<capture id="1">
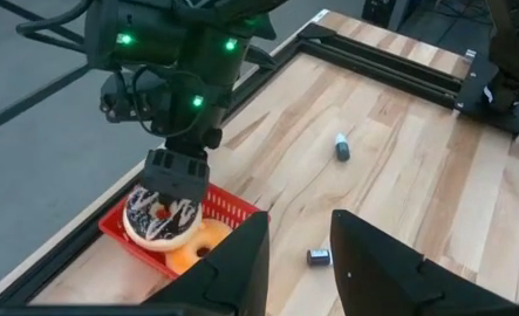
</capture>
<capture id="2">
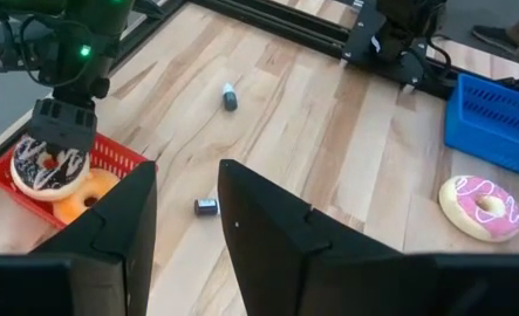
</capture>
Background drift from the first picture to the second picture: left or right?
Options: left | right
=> left
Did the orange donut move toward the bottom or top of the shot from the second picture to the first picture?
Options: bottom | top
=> bottom
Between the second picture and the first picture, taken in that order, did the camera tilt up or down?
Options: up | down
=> up
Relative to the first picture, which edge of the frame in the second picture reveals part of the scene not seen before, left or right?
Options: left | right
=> right
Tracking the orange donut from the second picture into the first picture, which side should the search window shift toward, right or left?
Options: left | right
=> right
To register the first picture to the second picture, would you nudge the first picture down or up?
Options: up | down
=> up
